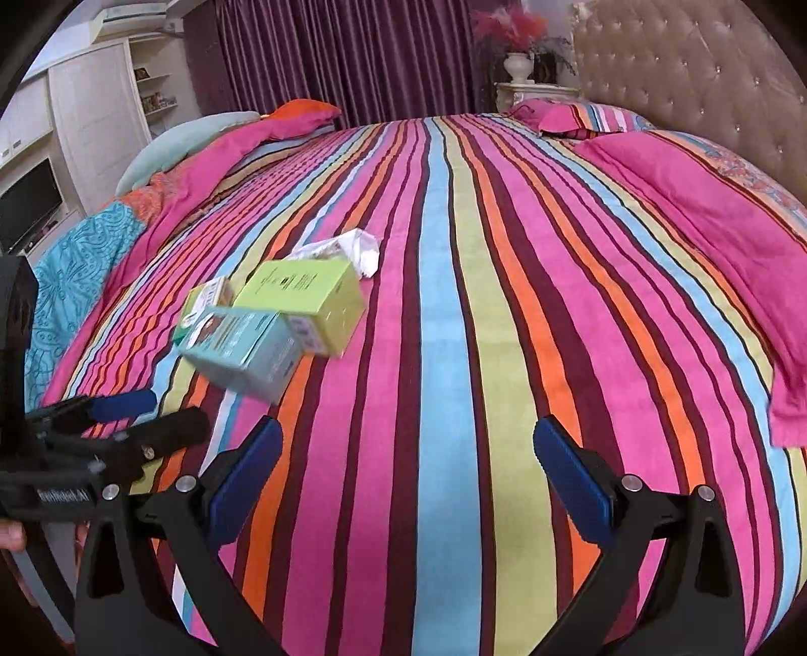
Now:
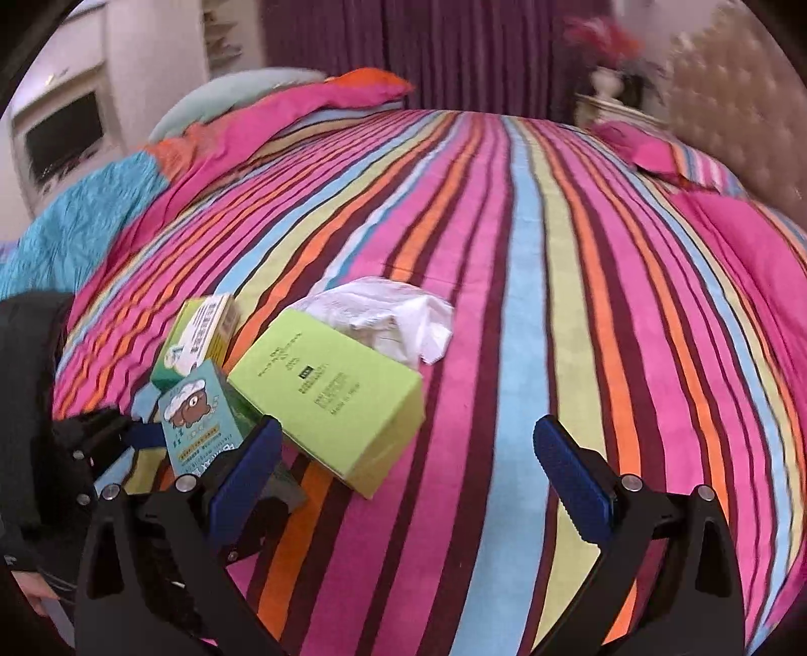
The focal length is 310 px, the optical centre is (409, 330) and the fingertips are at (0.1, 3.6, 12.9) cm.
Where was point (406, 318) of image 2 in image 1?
[345, 241]
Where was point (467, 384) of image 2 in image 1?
[396, 284]
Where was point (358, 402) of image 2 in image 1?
[317, 282]
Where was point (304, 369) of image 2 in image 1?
[283, 280]
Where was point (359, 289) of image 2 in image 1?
[316, 243]
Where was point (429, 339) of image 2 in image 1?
[366, 259]
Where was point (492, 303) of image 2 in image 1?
[410, 240]
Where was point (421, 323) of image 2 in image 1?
[353, 244]
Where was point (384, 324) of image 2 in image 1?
[332, 249]
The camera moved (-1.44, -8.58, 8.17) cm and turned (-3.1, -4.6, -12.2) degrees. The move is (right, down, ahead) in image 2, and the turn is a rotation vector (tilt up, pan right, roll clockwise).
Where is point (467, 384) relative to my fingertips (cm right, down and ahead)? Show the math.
In image 1: (396, 284)
Lens distortion: small
With the camera's turn undone = (396, 284) rotated by (3.1, 4.6, 12.2) degrees = (433, 268)
Shift in y = 268 - 384 = -116 px
Pixels from centre = 268 - 330 = -62 px
Depth = (focal length · move down - pixels from centre · move ahead) / shift = (310 · (-8.58) - (-62) · 8.17) / (-116) = (-2659.8 - (-506.54)) / (-116) = -2153.26 / (-116) = 18.6 cm
Right of the camera = (x - centre x) · depth / focal length = (467 - 409) · 18.6 / 310 = 3.5 cm
Down from the camera = (y - centre y) · depth / focal length = (384 - 330) · 18.6 / 310 = 3.2 cm
From the fingertips = (right, down, depth) - fingertips = (3.5, 3.2, 18.6) - (0.1, 3.6, 12.9) = (3.4, -0.4, 5.7) cm
Between the fingers? no
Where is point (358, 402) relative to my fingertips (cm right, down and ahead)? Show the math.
In image 1: (317, 282)
Lens distortion: small
With the camera's turn undone = (317, 282) rotated by (3.1, 4.6, 12.2) degrees = (356, 250)
Shift in y = 250 - 402 = -152 px
Pixels from centre = 250 - 330 = -80 px
Depth = (focal length · move down - pixels from centre · move ahead) / shift = (310 · (-8.58) - (-80) · 8.17) / (-152) = (-2659.8 - (-653.6)) / (-152) = -2006.2 / (-152) = 13.2 cm
Right of the camera = (x - centre x) · depth / focal length = (358 - 409) · 13.2 / 310 = -2.2 cm
Down from the camera = (y - centre y) · depth / focal length = (402 - 330) · 13.2 / 310 = 3.1 cm
From the fingertips = (right, down, depth) - fingertips = (-2.2, 3.1, 13.2) - (0.1, 3.6, 12.9) = (-2.3, -0.5, 0.3) cm
Between the fingers? maybe
